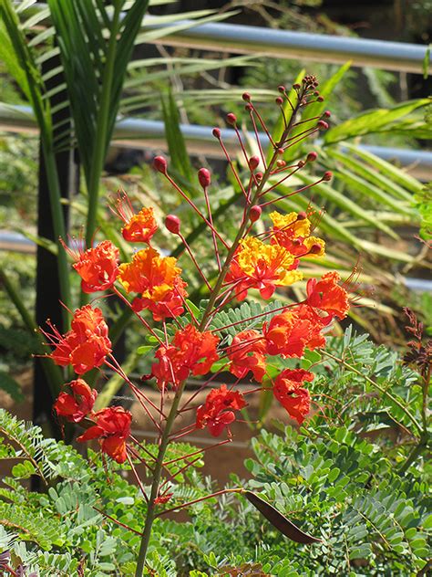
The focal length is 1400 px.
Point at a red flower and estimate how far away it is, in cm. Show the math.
Location: (185, 356)
Edge pixels: (155, 376), (216, 336)
Size in the image = √((216 - 155)² + (376 - 336)²) = 73 px
Physical size ≈ 4.9 cm
Depth = focal length × physical size / size in the image = 1400 × 4.9 / 73 = 94.0 cm
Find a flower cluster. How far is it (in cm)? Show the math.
Location: (198, 329)
Edge pixels: (96, 438), (325, 113)
Size in the image = √((325 - 96)² + (438 - 113)²) = 398 px
Physical size ≈ 27.8 cm
Depth = focal length × physical size / size in the image = 1400 × 27.8 / 398 = 97.8 cm
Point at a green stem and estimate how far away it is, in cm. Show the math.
Location: (200, 328)
Edge pixels: (135, 576), (299, 101)
Size in the image = √((299 - 135)² + (576 - 101)²) = 503 px
Physical size ≈ 34.5 cm
Depth = focal length × physical size / size in the image = 1400 × 34.5 / 503 = 96.0 cm
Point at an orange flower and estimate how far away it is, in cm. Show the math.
Location: (261, 268)
Edge pixels: (229, 270), (301, 273)
Size in the image = √((301 - 229)² + (273 - 270)²) = 72 px
Physical size ≈ 5.1 cm
Depth = focal length × physical size / size in the image = 1400 × 5.1 / 72 = 99.2 cm
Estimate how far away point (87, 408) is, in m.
0.972
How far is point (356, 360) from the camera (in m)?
1.165
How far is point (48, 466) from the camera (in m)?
1.102
